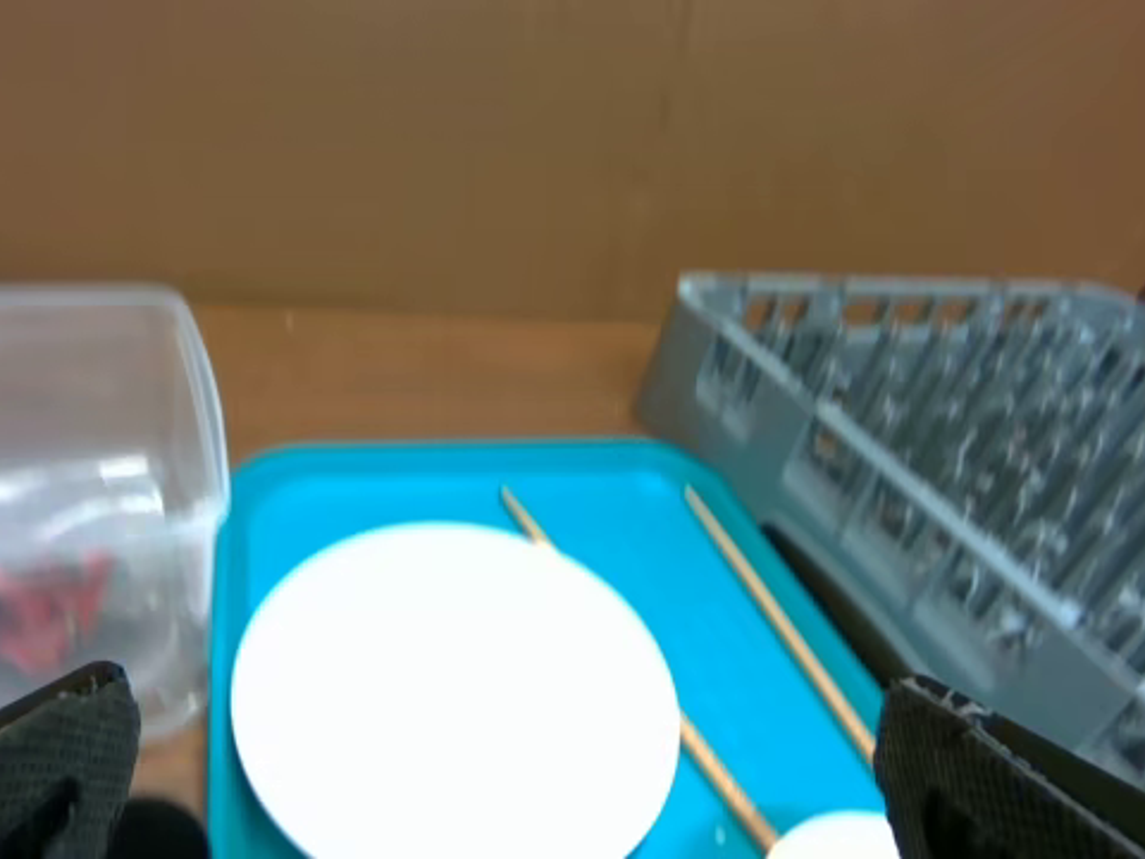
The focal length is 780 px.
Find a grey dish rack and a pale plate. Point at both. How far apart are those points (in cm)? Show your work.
Grey dish rack: pixel (855, 371), depth ≈ 60.6 cm
Pale plate: pixel (456, 700), depth ≈ 33.5 cm
Difference in the image plane ≈ 33.7 cm
Depth difference = 60.6 − 33.5 = 27.1 cm
Straight-line distance = √(difference in the image plane² + depth difference²) = √(33.7² + 27.1²) = 43.2 cm
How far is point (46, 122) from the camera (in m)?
0.51
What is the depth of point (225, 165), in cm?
55.1
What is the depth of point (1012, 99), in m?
0.68
